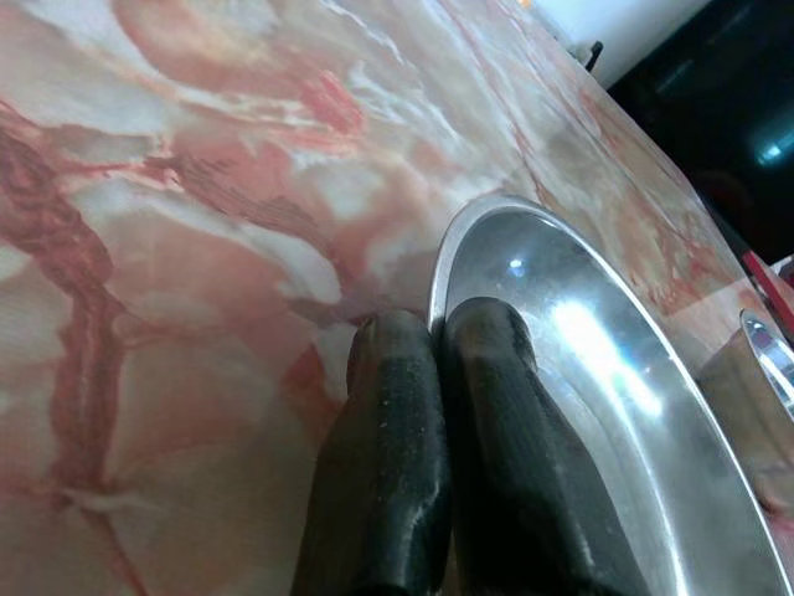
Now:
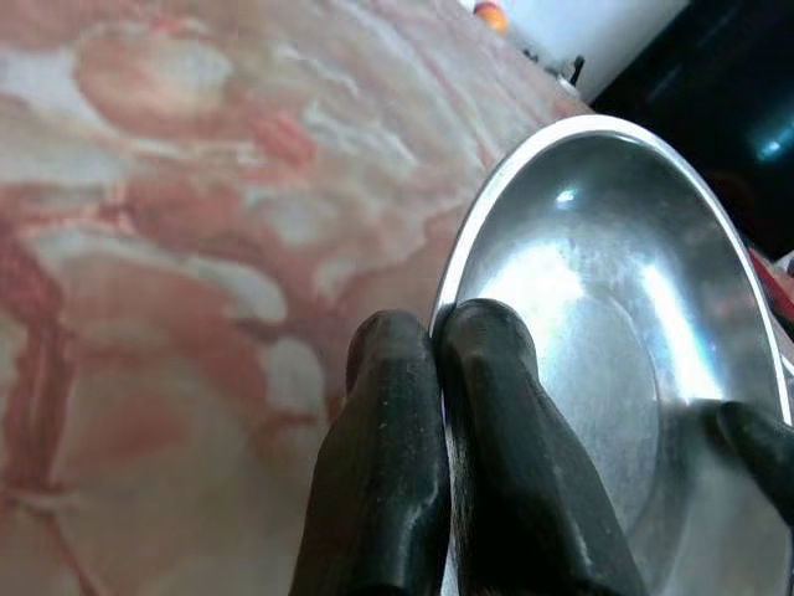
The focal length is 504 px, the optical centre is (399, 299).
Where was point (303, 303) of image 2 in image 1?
[356, 284]
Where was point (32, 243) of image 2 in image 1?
[75, 197]
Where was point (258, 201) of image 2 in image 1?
[308, 167]
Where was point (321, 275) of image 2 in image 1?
[373, 253]
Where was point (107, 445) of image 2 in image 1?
[162, 436]
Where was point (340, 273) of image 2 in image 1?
[391, 253]
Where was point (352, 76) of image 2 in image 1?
[394, 39]
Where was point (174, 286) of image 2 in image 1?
[226, 256]
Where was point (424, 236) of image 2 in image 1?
hidden
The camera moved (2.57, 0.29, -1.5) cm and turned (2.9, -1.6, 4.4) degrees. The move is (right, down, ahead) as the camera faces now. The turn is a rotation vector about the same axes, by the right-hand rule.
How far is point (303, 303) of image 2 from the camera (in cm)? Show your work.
Match in image 1: (356, 284)
Lens distortion: small
Without the rotation = (356, 284) rotated by (-2.9, 1.6, -4.4) degrees = (370, 312)
Disparity in x = 370 - 303 = 67 px
Pixels from centre = 370 - 399 = -29 px
Depth = (focal length · move right - pixels from centre · move ahead) / disparity = (504 · 2.57 - (-29) · (-1.5)) / 67 = (1295.28 - 43.5) / 67 = 1251.78 / 67 = 18.7 cm
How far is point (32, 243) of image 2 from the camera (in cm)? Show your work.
Match in image 1: (75, 197)
Lens distortion: small
Without the rotation = (75, 197) rotated by (-2.9, 1.6, -4.4) degrees = (91, 249)
Disparity in x = 91 - 32 = 59 px
Pixels from centre = 91 - 399 = -308 px
Depth = (focal length · move right - pixels from centre · move ahead) / disparity = (504 · 2.57 - (-308) · (-1.5)) / 59 = (1295.28 - 462) / 59 = 833.28 / 59 = 14.1 cm
